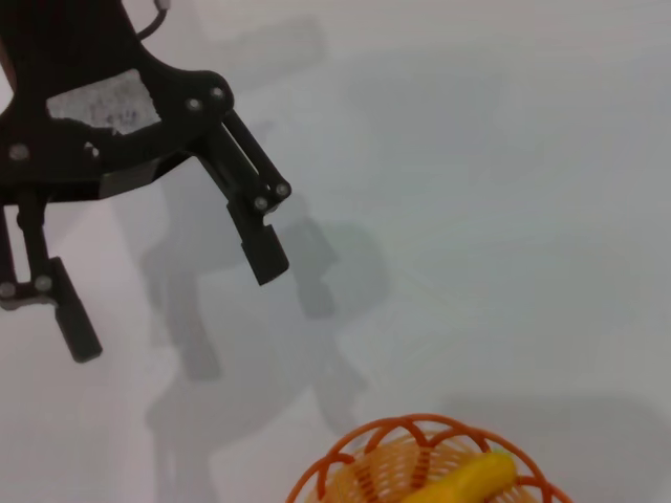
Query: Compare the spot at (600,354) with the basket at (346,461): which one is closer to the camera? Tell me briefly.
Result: The basket at (346,461), it seems.
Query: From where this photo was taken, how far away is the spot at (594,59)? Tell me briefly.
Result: 425 mm from the camera.
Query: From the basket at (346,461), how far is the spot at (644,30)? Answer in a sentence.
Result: It comes to 368 mm.
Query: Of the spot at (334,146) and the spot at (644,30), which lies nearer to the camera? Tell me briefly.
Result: The spot at (334,146).
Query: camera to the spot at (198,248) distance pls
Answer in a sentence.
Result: The camera is 340 mm from the spot at (198,248).
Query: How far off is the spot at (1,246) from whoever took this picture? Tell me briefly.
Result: 191 mm from the camera.
